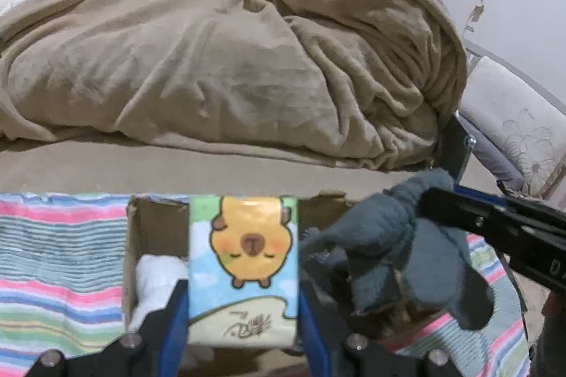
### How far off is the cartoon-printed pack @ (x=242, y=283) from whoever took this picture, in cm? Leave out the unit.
10.8

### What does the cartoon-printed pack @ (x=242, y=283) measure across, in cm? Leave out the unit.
4.3

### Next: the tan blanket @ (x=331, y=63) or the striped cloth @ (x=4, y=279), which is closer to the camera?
striped cloth

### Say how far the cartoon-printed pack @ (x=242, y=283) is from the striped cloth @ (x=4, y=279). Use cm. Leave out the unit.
22.9

